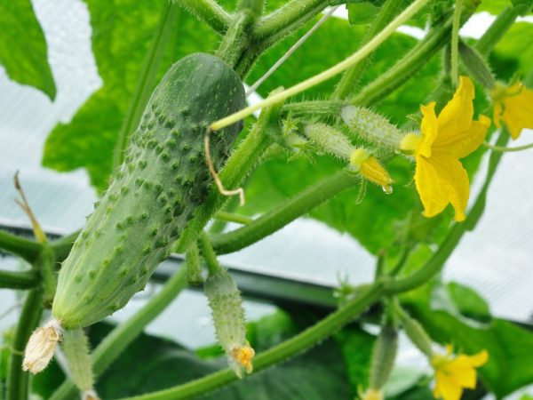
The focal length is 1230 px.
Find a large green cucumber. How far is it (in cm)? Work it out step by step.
Pixel: (151, 192)
Opposite edges: (71, 328), (223, 64)
Size in pixels = sqrt((223 - 71)^2 + (328 - 64)^2) = 305 px
Physical size ≈ 10.5 cm
Distance from the camera = focal length * physical size / size in pixels = 1230 * 10.5 / 305 = 42.3 cm
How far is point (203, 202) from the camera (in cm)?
44.3
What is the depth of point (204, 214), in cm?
44.9
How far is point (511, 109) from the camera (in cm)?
50.5
